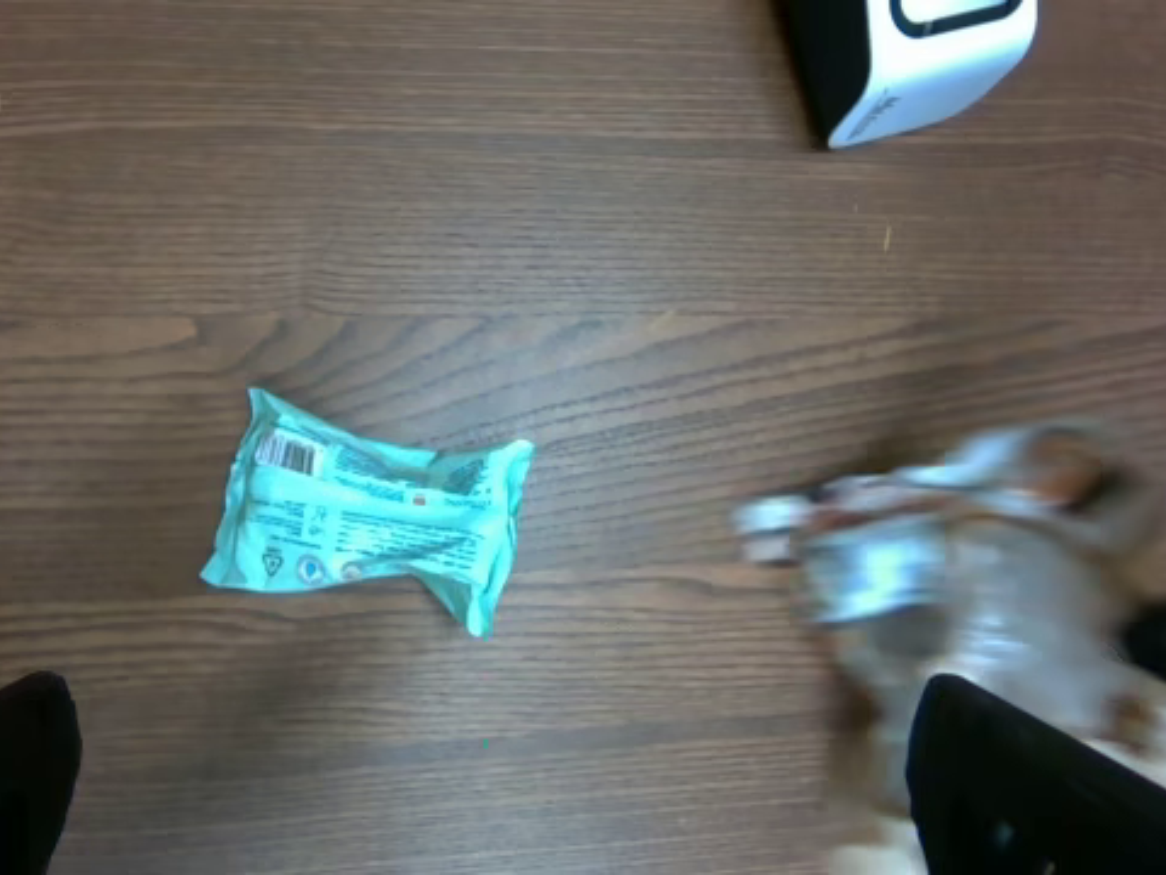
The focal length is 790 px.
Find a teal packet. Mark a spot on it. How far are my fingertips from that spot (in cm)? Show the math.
Where the fingertips would meet: at (475, 719), depth ≈ 9.5 cm
Teal packet: at (351, 509), depth ≈ 32.7 cm
Ahead = object depth − fingertip depth = 32.7 − 9.5 = 23.2 cm
Right of the fingertips ≈ -5.4 cm
Down from the fingertips ≈ -0.5 cm
Total distance = √(ahead² + right² + down²) = √(23.2² + (-5.4)² + (-0.5)²) = 23.8 cm
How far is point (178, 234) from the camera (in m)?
0.353
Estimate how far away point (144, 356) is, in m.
0.347
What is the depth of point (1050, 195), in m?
0.427
